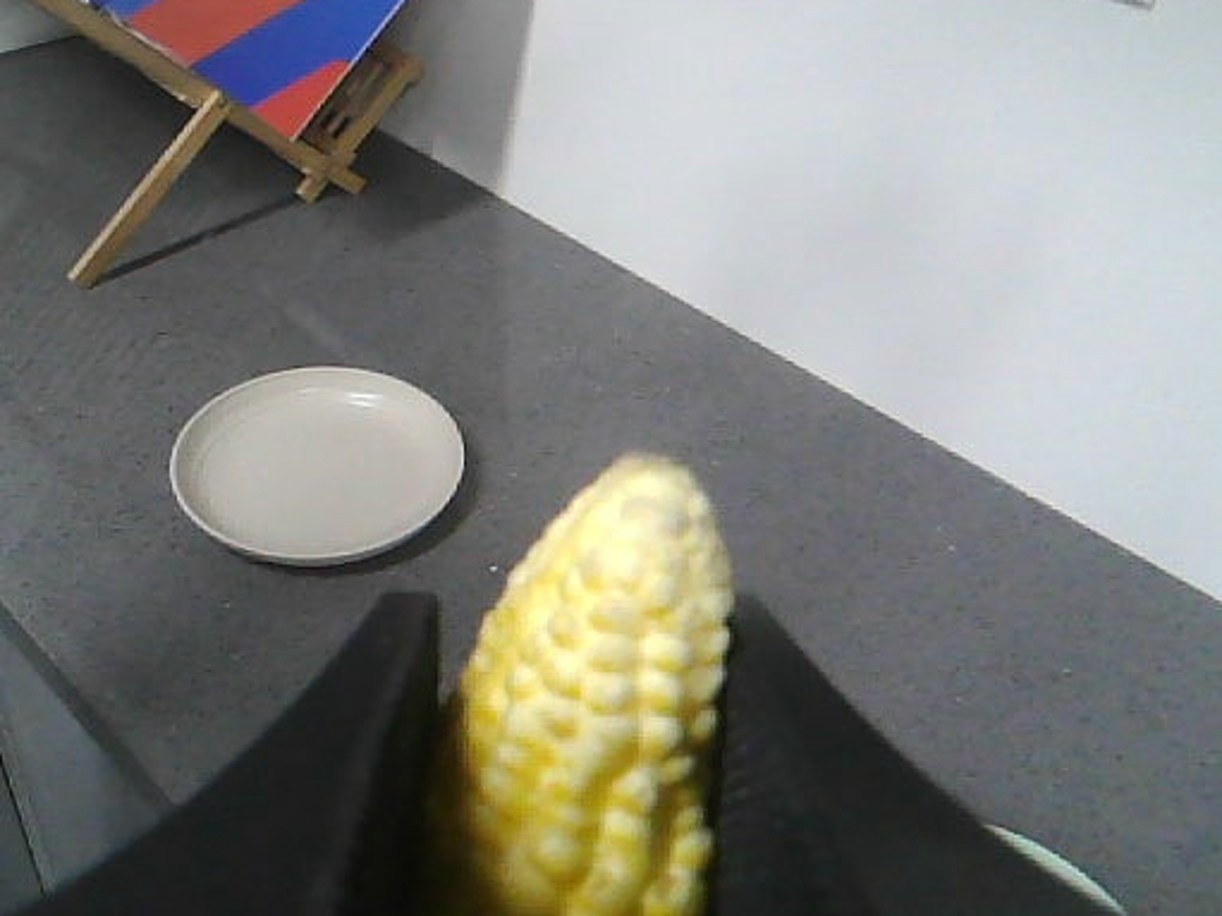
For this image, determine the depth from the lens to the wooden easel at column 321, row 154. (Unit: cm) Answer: Its depth is about 109.0 cm.
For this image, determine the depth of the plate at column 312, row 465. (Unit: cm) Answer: Its depth is about 80.2 cm.
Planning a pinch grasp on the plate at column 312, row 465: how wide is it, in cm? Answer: I'd put it at 18.9 cm.
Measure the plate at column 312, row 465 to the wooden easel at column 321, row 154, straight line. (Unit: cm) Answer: I get 39.8 cm.
